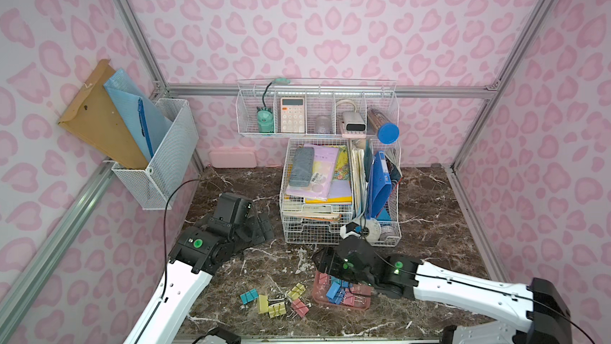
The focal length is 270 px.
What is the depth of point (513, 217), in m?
0.929
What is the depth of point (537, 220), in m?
0.837
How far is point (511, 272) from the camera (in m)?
0.941
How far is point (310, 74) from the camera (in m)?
0.951
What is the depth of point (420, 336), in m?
0.790
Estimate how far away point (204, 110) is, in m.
1.048
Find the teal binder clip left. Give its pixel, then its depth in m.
(249, 296), 0.850 m
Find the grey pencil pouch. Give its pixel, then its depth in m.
(303, 163), 0.896 m
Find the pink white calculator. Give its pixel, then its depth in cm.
(292, 109), 96.1 cm
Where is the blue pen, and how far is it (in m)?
(144, 126), 0.682 m
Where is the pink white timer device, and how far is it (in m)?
(354, 127), 0.906 m
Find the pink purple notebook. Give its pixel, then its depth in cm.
(326, 157), 95.3 cm
